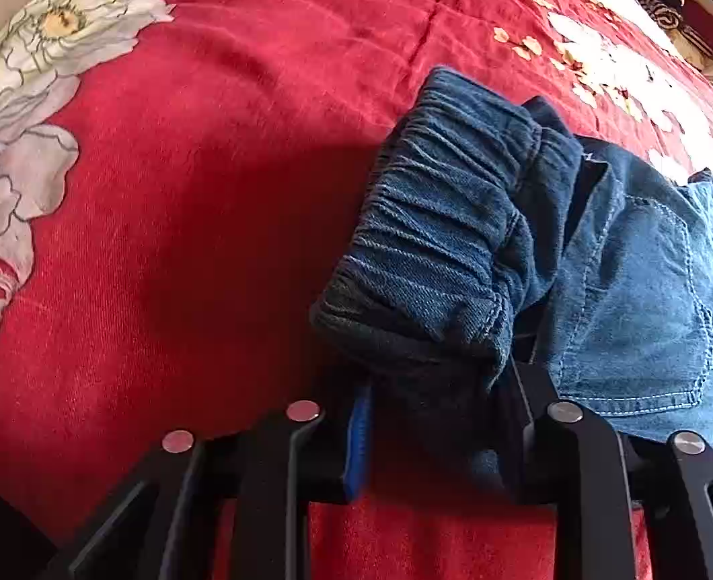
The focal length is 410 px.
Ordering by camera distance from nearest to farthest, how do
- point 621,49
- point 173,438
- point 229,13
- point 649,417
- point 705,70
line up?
point 173,438
point 649,417
point 229,13
point 621,49
point 705,70

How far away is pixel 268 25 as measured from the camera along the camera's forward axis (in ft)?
0.557

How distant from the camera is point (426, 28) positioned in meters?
0.215

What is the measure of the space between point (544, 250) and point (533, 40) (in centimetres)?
25.5

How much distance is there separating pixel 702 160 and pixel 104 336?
46.8cm

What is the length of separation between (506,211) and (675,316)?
0.388 ft

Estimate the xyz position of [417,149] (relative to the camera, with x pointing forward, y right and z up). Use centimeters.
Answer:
(9.8, 1.5, 3.5)

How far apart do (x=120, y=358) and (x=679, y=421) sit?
0.203 metres

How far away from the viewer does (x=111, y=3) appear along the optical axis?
0.153 m

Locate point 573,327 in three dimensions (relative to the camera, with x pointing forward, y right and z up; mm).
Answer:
(125, 71, -14)

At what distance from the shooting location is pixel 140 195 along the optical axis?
11.3cm

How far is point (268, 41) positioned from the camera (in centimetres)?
16.2

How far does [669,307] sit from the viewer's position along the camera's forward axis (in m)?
0.145

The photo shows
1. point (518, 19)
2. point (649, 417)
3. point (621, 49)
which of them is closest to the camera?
point (649, 417)

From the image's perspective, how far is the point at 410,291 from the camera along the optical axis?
8.9 centimetres

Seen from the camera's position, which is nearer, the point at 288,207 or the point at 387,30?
the point at 288,207

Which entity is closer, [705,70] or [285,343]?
[285,343]

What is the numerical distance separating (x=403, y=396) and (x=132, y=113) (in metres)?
0.126

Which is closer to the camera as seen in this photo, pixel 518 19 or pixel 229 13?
pixel 229 13

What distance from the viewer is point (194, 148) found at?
0.125 m

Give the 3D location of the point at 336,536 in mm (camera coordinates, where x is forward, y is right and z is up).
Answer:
(98, -8, -66)

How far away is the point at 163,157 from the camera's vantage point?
4.72 inches

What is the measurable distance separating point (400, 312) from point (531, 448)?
39mm
